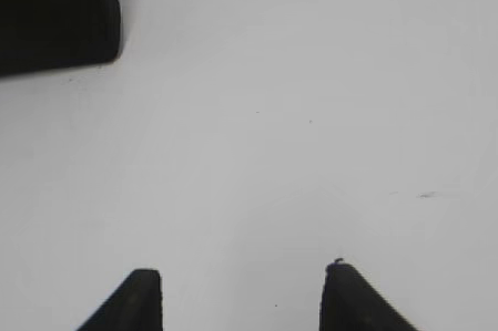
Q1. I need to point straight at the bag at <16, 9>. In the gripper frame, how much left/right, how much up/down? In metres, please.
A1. Go 0.15 m left and 0.04 m up.

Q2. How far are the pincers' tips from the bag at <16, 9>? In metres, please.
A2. The bag at <16, 9> is 0.33 m away.

